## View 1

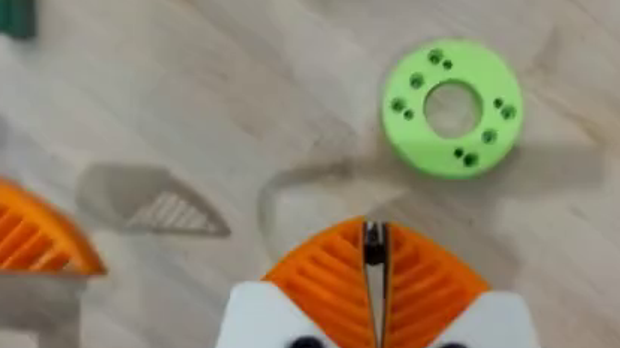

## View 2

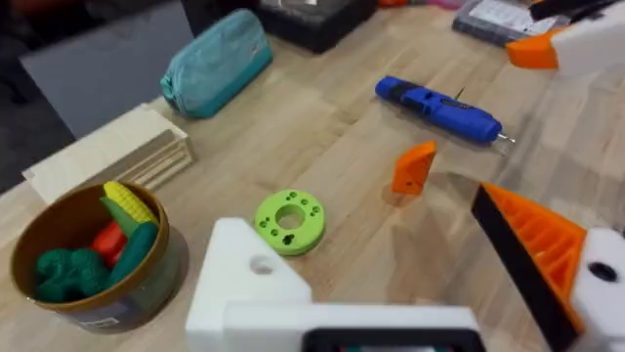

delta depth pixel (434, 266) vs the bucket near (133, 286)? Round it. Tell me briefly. That's about 0.10 meters.
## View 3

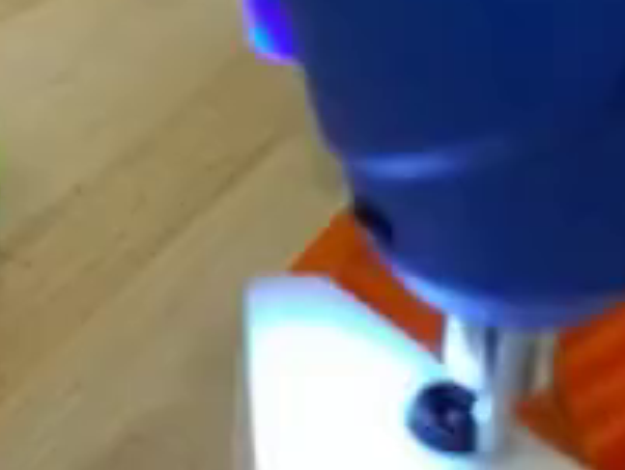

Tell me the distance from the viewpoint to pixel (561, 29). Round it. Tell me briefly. Roughly 0.11 meters.
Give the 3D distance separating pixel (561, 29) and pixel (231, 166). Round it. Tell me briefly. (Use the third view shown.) ~0.34 meters
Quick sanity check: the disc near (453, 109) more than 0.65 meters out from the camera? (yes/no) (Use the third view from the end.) no
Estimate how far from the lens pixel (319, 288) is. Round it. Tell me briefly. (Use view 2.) 0.41 meters from the camera.
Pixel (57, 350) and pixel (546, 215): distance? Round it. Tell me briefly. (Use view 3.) Somewhere around 0.26 meters.
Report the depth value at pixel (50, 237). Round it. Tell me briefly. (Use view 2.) Looks like 0.37 meters.
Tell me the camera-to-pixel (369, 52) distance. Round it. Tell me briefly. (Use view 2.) I'd say 0.71 meters.
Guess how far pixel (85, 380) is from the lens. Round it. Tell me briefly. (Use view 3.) Approximately 0.35 meters.
